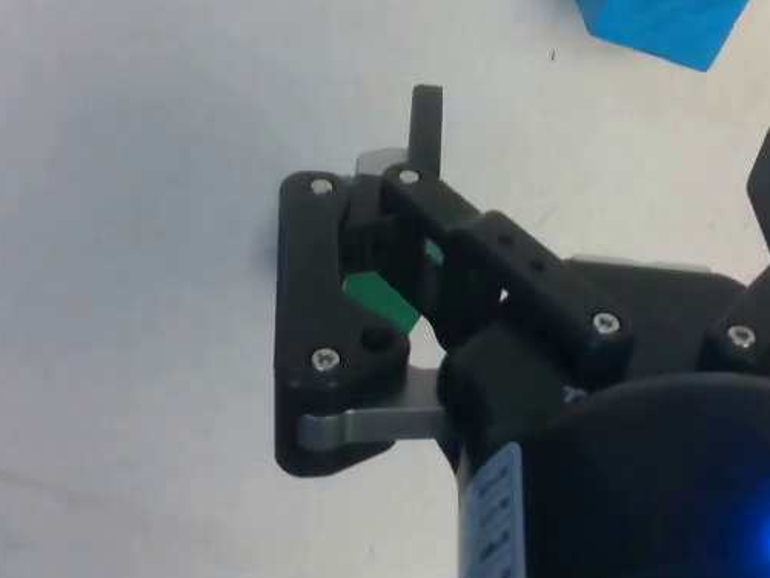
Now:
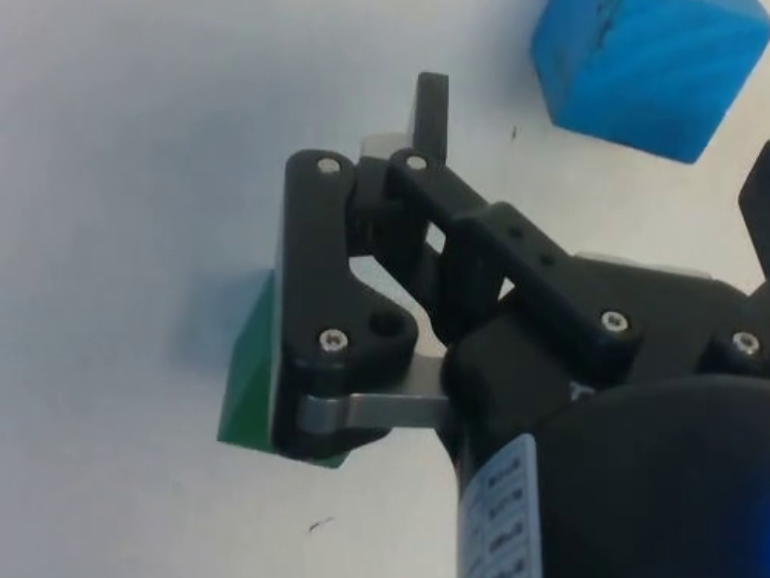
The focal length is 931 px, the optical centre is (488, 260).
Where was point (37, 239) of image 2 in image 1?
[146, 145]
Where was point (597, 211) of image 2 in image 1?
[622, 129]
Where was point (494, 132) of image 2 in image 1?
[536, 55]
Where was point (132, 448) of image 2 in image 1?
[212, 344]
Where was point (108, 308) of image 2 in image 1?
[201, 211]
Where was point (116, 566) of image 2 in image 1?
[189, 460]
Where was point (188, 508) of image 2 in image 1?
[256, 404]
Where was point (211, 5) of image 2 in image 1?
out of view
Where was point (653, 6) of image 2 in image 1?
out of view
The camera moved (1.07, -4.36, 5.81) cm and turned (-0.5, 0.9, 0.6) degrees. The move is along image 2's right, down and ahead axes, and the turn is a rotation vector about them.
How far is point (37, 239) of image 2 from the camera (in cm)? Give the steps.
Same point in image 1: (146, 145)
Lens distortion: small
Corrected for the turn = (146, 145) rotated by (0.5, -0.9, -0.6) degrees = (128, 140)
Disparity in y = 140 - 239 = -99 px
Pixels from centre = 140 - 260 = -120 px
Depth = (focal length * move down - pixels from centre * move ahead) / disparity = (931 * (-4.36) - (-120) * 5.81) / (-99) = (-4059.16 - (-697.2)) / (-99) = -3361.96 / (-99) = 34.0 cm
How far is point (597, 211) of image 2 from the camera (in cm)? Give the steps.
Same point in image 1: (622, 129)
Lens distortion: small
Corrected for the turn = (622, 129) rotated by (0.5, -0.9, -0.6) degrees = (606, 120)
Disparity in y = 120 - 211 = -91 px
Pixels from centre = 120 - 260 = -140 px
Depth = (focal length * move down - pixels from centre * move ahead) / disparity = (931 * (-4.36) - (-140) * 5.81) / (-91) = (-4059.16 - (-813.4)) / (-91) = -3245.76 / (-91) = 35.7 cm
